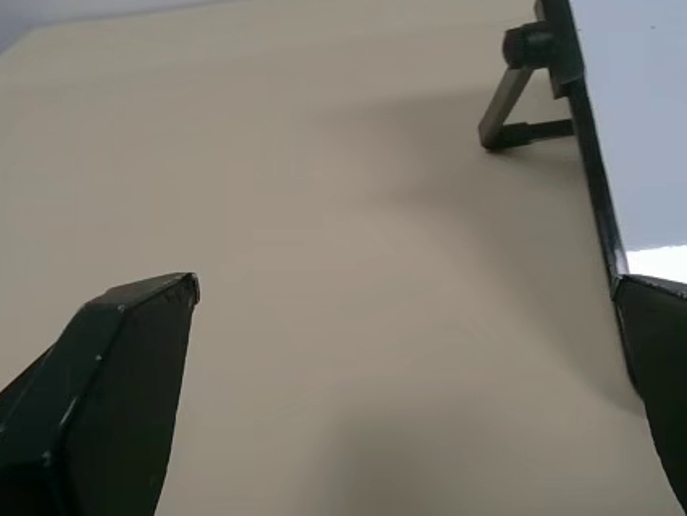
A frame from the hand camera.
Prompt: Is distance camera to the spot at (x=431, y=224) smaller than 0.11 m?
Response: No.

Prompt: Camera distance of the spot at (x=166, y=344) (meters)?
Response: 0.089 m.

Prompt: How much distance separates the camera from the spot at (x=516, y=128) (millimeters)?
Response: 293 mm.

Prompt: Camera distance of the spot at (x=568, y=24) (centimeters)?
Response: 19.7 cm.

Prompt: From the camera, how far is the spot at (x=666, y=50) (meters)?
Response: 0.193 m.

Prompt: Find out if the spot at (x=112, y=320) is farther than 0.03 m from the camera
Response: Yes.

